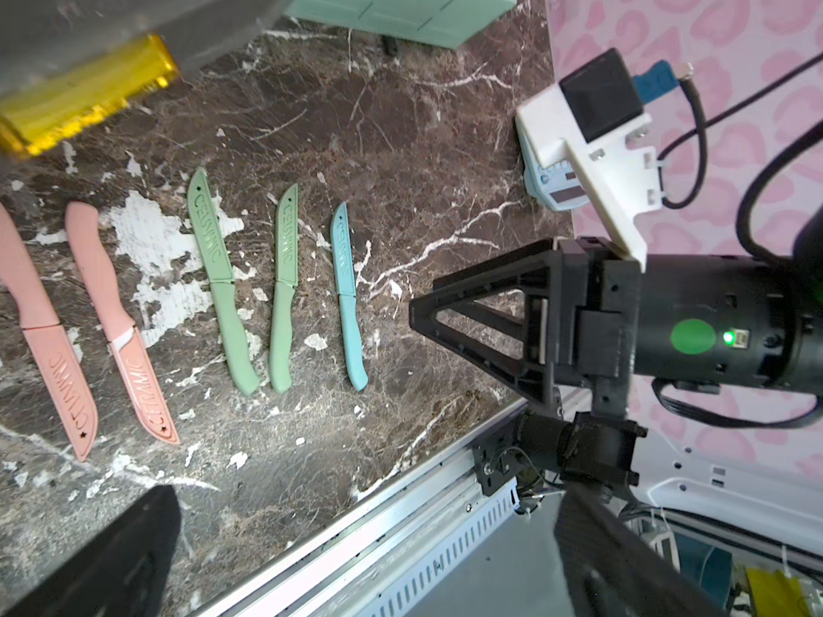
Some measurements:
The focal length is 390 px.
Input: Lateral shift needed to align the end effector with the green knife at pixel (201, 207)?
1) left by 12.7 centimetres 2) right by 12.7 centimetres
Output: 1
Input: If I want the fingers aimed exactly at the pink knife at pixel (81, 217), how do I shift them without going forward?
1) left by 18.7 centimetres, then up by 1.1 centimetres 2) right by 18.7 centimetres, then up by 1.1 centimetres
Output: 1
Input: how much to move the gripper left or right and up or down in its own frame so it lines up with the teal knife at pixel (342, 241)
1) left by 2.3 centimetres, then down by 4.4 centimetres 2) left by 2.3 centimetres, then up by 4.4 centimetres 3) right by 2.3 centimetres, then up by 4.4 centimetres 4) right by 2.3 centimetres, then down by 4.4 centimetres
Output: 1
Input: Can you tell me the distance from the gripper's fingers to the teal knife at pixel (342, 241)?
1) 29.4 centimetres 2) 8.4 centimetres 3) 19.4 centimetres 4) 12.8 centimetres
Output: 1
